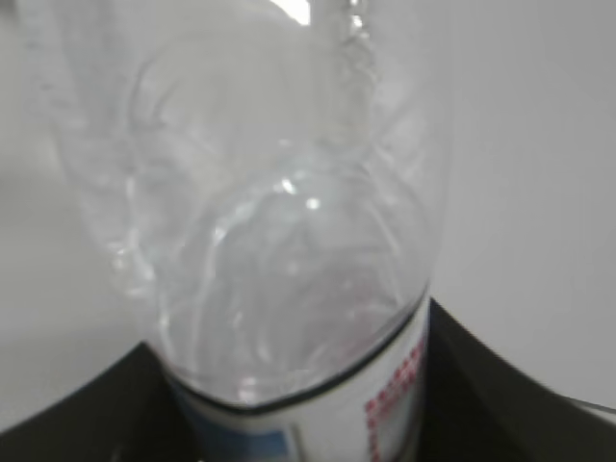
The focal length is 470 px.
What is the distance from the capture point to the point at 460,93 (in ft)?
1.011

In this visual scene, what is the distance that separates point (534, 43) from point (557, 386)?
20.2cm

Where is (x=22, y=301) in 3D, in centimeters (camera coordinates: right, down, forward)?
(-12.9, 3.9, 21.3)

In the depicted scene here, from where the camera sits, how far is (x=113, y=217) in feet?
0.761

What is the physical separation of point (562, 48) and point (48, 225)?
28.9 cm

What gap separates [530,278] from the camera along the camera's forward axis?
0.284 m

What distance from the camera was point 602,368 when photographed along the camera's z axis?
10.40 inches

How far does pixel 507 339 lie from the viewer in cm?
29.4

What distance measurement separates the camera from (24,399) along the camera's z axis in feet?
0.714

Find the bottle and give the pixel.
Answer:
(280,220)

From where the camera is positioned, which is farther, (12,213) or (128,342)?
(128,342)

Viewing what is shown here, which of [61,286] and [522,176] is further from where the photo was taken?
[522,176]

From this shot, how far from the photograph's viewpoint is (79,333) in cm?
23.7

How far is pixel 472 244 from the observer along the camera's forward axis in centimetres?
30.6

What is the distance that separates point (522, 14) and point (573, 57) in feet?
0.133

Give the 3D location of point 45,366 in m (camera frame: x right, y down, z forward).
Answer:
(-0.125, 0.071, 0.224)

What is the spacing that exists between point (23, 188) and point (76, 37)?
0.238 ft
